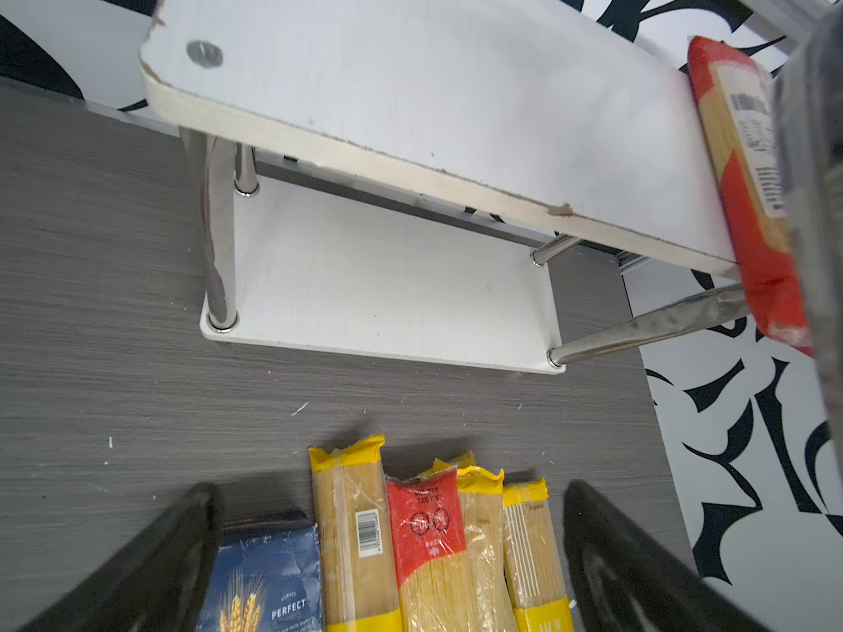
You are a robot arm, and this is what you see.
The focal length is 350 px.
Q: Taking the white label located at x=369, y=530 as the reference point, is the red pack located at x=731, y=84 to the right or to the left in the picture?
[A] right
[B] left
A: [A] right
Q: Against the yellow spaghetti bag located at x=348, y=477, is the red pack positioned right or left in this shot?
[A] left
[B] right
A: [B] right
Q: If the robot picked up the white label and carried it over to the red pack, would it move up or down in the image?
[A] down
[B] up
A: [B] up
